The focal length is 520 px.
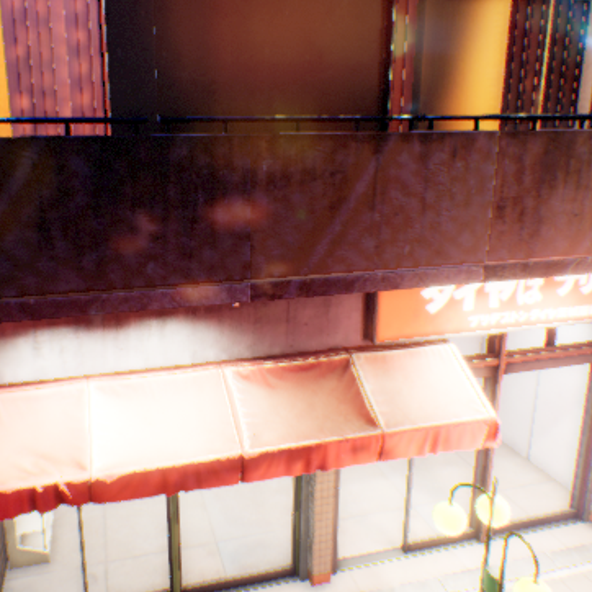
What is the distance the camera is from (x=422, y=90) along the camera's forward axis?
20.1 ft

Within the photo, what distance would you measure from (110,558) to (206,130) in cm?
571

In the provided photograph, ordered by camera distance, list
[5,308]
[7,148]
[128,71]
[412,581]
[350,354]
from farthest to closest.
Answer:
[412,581], [350,354], [128,71], [5,308], [7,148]

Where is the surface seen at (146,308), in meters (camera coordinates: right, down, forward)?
(-1.09, 0.08, 3.64)

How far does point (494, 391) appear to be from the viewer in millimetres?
7212

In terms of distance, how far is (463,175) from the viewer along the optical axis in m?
4.28

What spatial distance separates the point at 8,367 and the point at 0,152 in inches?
86.9

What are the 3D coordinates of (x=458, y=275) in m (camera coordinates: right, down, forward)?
(1.29, -0.19, 4.55)

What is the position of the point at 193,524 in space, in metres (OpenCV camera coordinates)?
(-1.52, 3.26, 7.64)

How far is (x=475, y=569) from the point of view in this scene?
7.31 meters

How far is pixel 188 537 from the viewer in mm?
7395

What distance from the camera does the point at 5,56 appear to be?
4.18 m

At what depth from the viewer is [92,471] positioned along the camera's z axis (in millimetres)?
4166

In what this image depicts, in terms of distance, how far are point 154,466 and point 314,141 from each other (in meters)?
2.91

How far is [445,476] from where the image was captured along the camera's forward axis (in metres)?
9.22

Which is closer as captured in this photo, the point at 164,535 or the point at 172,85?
the point at 172,85

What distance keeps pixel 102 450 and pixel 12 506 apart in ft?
2.59

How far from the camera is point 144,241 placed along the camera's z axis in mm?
3484

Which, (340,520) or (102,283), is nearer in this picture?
(102,283)

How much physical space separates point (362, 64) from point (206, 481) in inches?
163

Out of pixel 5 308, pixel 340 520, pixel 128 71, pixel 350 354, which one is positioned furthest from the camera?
pixel 340 520

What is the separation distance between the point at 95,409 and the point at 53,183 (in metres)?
2.21

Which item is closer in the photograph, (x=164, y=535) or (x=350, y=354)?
(x=350, y=354)
